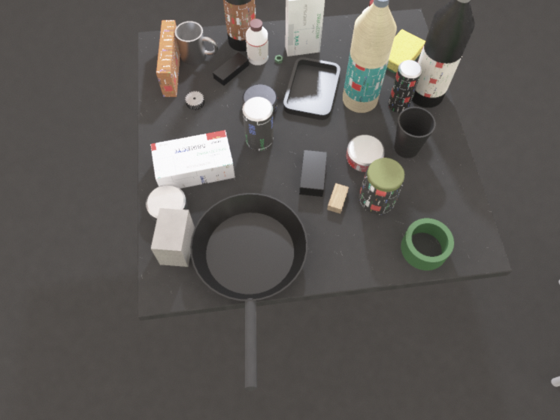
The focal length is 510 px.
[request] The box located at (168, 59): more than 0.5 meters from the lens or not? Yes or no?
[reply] Yes.
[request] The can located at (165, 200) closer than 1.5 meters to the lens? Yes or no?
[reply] Yes.
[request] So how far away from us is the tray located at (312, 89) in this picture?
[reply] Approx. 1.29 meters.
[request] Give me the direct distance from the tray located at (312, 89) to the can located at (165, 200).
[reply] Approx. 0.47 meters.
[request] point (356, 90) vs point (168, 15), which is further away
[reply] Point (168, 15).
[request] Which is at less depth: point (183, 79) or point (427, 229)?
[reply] Point (427, 229).
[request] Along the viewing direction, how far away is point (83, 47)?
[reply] Approx. 2.46 meters.
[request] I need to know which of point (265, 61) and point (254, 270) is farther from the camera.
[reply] Point (265, 61).
